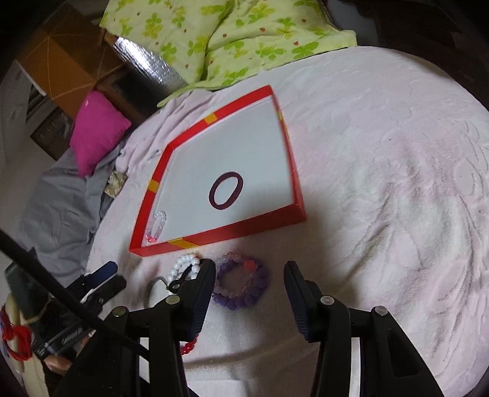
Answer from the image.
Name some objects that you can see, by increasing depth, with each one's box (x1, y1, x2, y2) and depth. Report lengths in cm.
1. purple beaded bracelet: [213, 252, 269, 311], 15.5 cm
2. red beaded bracelet: [181, 335, 198, 355], 15.8 cm
3. white beaded bracelet: [167, 253, 200, 284], 21.5 cm
4. dark maroon hair tie: [209, 172, 244, 210], 22.1 cm
5. clear beaded bracelet: [145, 211, 167, 243], 29.3 cm

